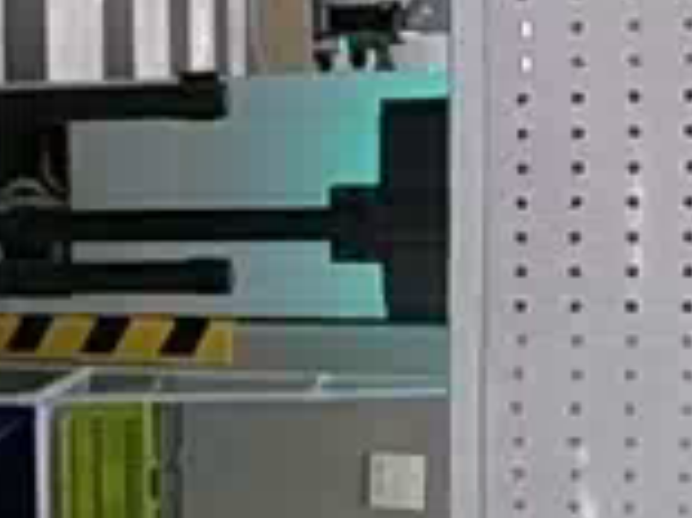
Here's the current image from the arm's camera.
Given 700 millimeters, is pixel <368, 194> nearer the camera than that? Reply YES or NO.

NO.

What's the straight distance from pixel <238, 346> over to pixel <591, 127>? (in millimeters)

Straight line: 1773 millimeters.

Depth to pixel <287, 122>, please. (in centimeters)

Depth: 213.8 centimeters.

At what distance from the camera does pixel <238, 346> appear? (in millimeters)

It's roughly 2163 millimeters from the lens.

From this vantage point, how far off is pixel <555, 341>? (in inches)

18.0 inches, roughly.

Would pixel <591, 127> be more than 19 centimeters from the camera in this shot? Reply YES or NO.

YES.

